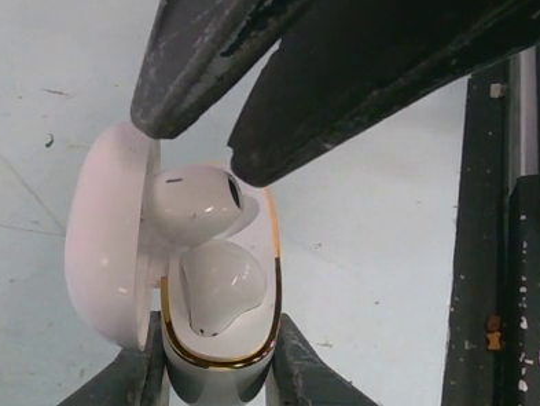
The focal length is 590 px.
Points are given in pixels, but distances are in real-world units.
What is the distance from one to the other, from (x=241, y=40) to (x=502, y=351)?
0.262 m

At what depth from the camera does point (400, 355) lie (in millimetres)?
283

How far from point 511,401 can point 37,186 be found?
281 millimetres

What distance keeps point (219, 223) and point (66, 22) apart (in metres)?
0.401

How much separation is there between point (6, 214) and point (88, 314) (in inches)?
10.63

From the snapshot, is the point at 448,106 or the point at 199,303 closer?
the point at 199,303

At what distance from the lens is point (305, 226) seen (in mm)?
331

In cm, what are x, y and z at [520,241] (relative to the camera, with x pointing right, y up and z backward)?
(13.3, -2.1, -32.3)

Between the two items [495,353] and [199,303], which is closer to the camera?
[199,303]

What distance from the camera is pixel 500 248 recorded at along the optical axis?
33.6cm

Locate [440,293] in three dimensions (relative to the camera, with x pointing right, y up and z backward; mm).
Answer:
(87, -47, -306)

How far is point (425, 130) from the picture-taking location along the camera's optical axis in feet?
1.249

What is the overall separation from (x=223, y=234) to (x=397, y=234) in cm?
22.7

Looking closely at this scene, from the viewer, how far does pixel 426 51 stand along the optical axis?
8.4 cm

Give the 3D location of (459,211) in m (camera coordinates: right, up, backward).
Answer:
(0.109, -0.005, -0.350)

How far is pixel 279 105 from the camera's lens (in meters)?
0.107

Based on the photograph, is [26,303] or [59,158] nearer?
[26,303]

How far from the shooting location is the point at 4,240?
0.323 meters

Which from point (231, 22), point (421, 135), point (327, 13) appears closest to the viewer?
point (231, 22)

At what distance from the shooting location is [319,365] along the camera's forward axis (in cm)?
10.5

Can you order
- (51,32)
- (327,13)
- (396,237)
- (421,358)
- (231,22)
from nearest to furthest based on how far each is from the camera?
1. (231,22)
2. (327,13)
3. (421,358)
4. (396,237)
5. (51,32)

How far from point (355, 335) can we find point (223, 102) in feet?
0.602

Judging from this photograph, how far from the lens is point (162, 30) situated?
0.088 meters
